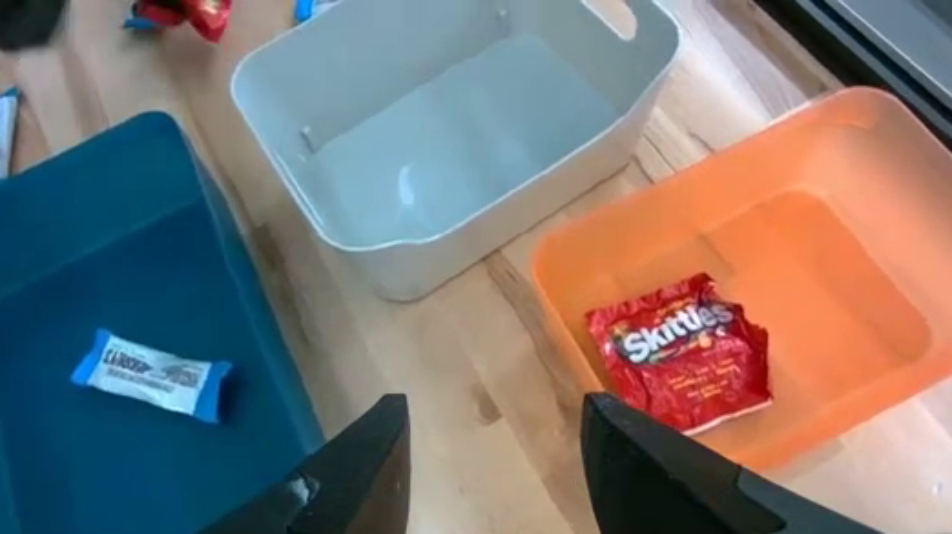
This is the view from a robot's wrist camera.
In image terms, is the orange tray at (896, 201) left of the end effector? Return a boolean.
false

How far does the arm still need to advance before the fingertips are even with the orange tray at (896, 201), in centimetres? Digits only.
18.7

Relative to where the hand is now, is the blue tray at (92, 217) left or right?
left

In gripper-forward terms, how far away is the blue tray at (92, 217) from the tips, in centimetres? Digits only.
25.1

